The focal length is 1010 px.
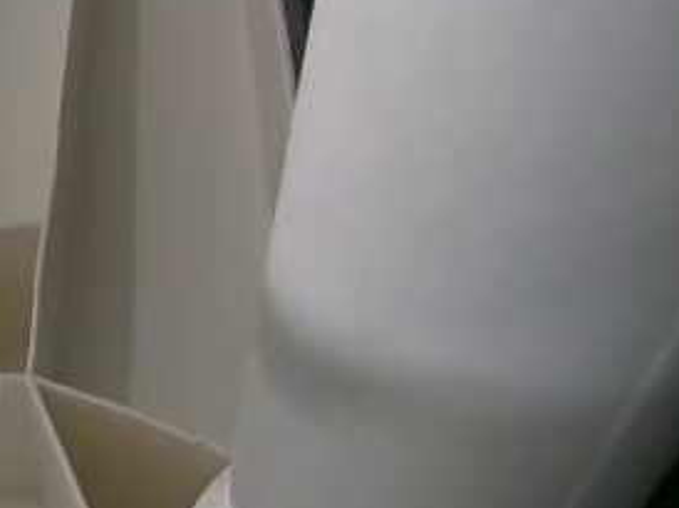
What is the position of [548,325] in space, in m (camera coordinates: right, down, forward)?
(0.013, 0.005, 0.066)

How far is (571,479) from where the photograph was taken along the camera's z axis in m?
0.076

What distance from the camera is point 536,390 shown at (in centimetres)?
6.9

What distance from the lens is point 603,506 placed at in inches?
3.17

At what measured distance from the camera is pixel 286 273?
78 mm

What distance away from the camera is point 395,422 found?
0.243 feet

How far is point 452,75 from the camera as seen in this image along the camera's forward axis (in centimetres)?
6.2

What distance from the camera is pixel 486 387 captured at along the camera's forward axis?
7.0 centimetres

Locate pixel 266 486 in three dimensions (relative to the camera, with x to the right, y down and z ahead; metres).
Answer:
(-0.007, 0.021, 0.092)

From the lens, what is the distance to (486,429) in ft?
0.235

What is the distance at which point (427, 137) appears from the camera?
0.064m

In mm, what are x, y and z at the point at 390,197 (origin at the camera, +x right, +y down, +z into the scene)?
(3, -4, 66)
